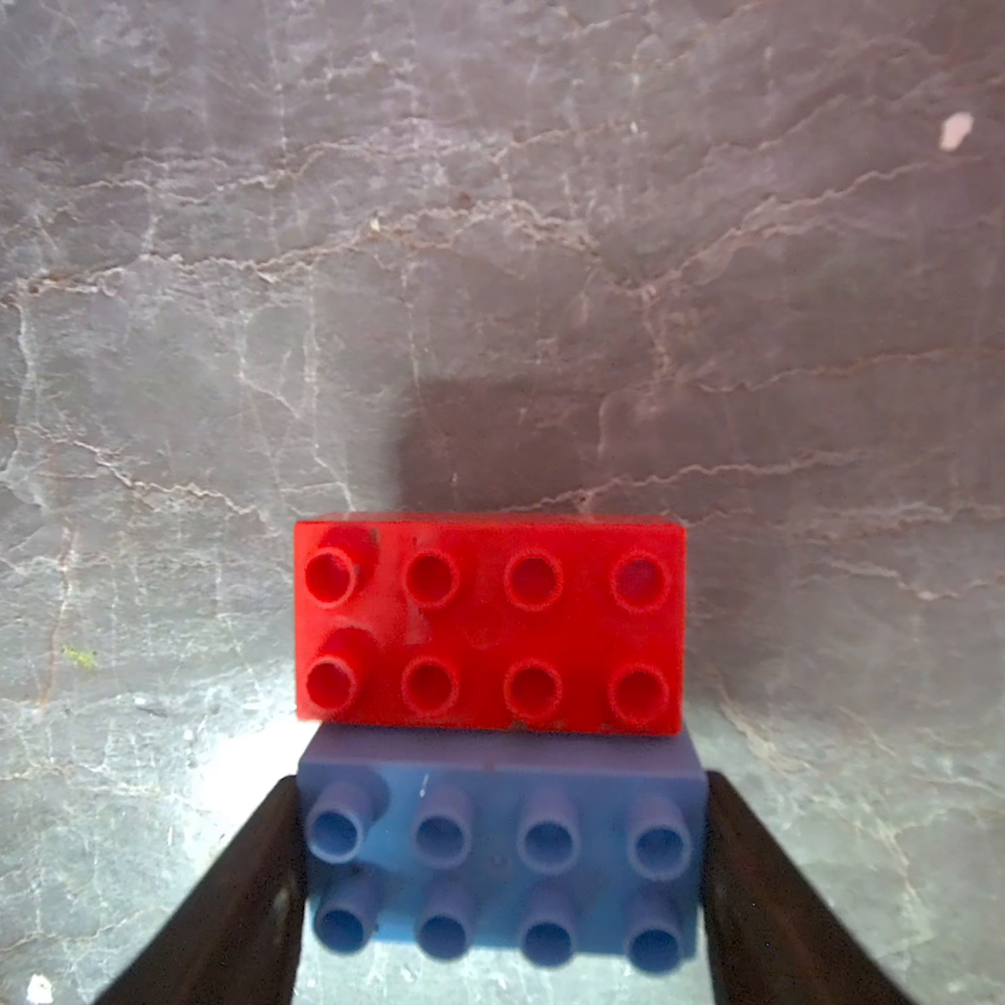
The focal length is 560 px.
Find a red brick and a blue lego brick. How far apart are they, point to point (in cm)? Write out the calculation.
Red brick: pixel (488, 626), depth ≈ 8.9 cm
Blue lego brick: pixel (497, 879), depth ≈ 8.6 cm
Offset in the image plane ≈ 3.5 cm
Depth offset = 8.9 − 8.6 = 0.3 cm
Total distance = √(offset in the image plane² + depth offset²) = √(3.5² + 0.3²) = 3.5 cm
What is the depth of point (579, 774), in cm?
8.4
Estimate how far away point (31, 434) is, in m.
0.134
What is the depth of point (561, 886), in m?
0.085
